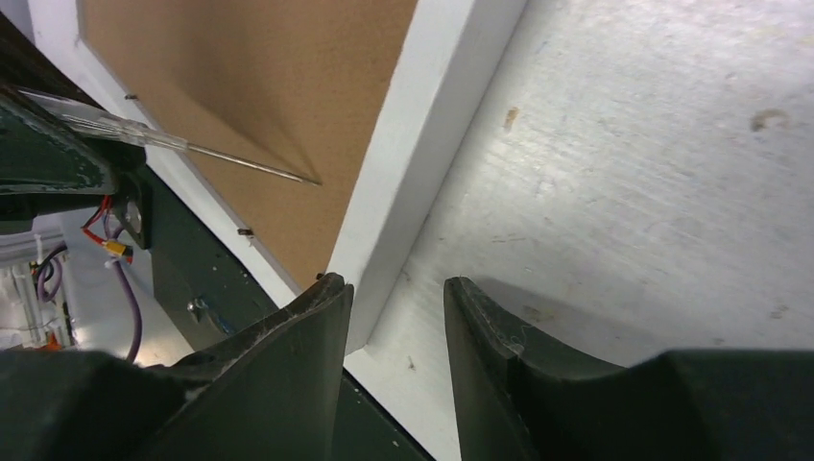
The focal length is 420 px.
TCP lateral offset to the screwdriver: Left 11 cm.
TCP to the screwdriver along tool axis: 5 cm.
